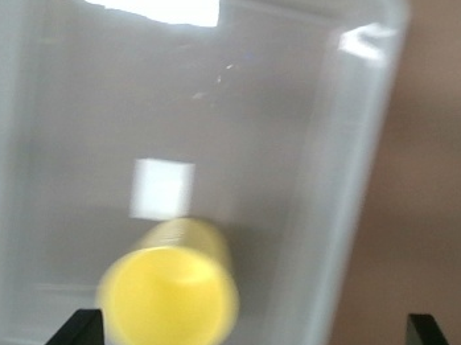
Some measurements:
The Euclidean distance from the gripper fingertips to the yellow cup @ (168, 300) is 0.204 metres.
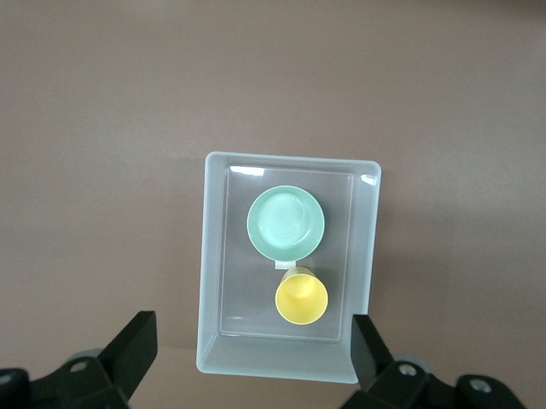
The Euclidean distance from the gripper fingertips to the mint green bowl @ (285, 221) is 0.402 metres.
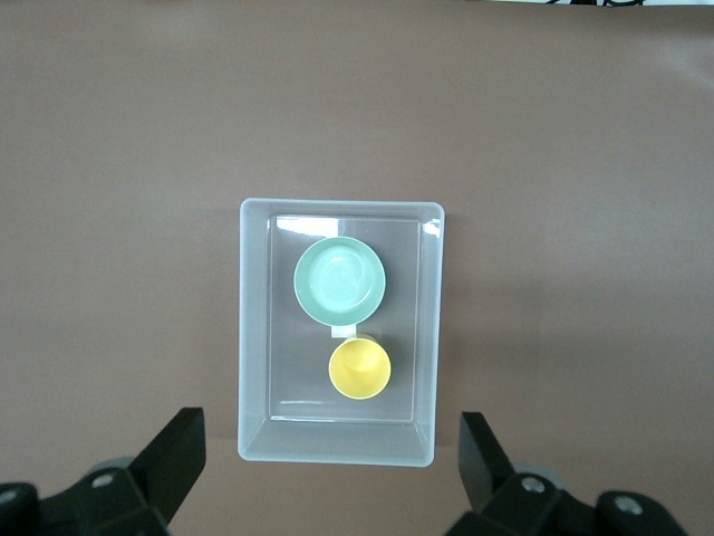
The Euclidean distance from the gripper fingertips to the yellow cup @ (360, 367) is 0.424 metres.
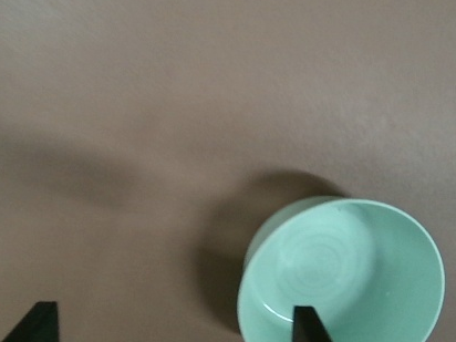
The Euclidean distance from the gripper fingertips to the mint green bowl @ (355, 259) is 0.166 metres.
